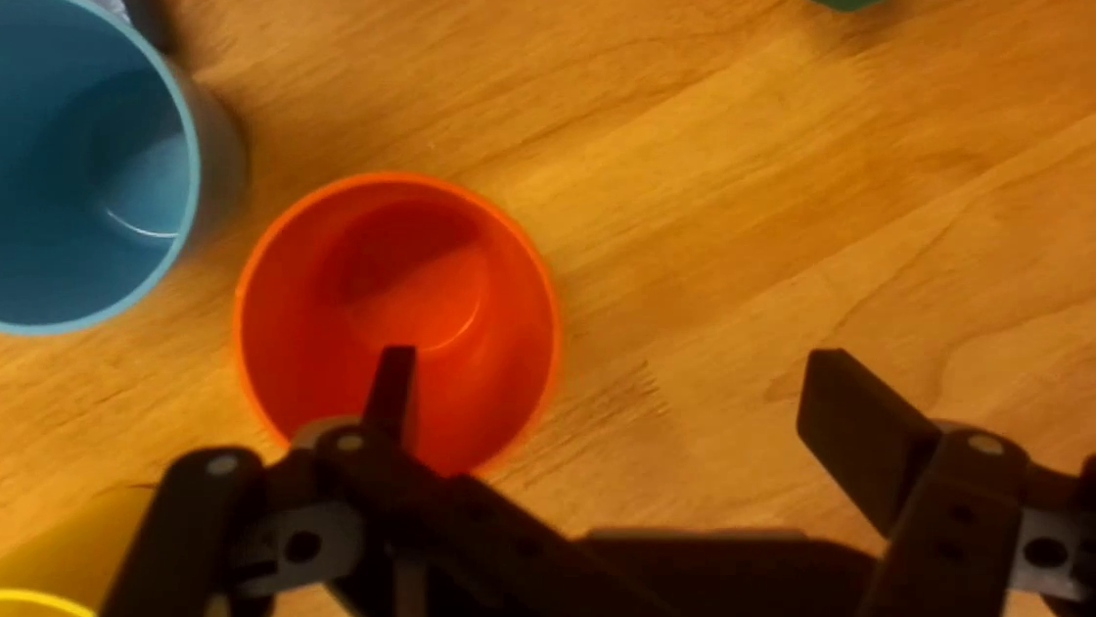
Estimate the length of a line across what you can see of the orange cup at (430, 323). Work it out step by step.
Physical size ≈ 7.7 cm
Endpoints: (237, 289), (560, 347)
Size in pixels = √((560 − 237)² + (347 − 289)²) = 328 px
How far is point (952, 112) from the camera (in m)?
0.249
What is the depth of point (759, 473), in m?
0.269
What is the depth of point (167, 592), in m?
0.083
